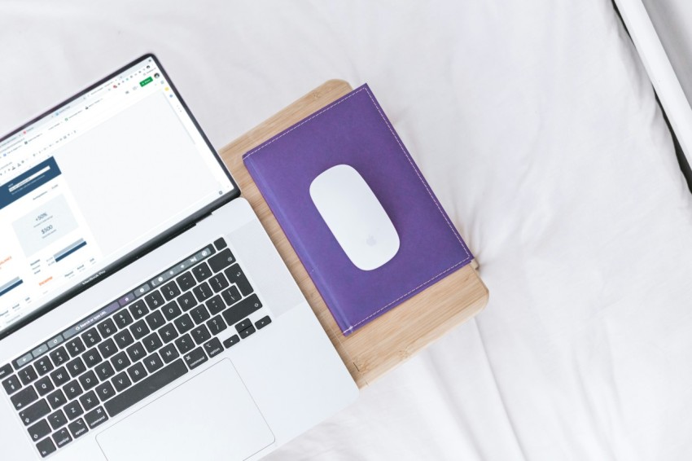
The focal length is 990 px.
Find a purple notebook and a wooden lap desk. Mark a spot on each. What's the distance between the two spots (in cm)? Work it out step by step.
Purple notebook: at (387, 182), depth: about 104.5 cm
Wooden lap desk: at (391, 324), depth: about 102.2 cm
Difference in the image plane: about 14.7 cm
Depth difference = 104.5 - 102.2 = 2.3 cm
Straight-line distance = sqrt(difference in the image plane^2 + depth difference^2) = sqrt(14.7^2 + 2.3^2) = 14.9 cm
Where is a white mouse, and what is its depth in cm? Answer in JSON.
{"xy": [355, 217], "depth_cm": 100.5}
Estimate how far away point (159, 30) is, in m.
1.28
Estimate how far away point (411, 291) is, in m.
1.02
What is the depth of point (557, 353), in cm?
121.4
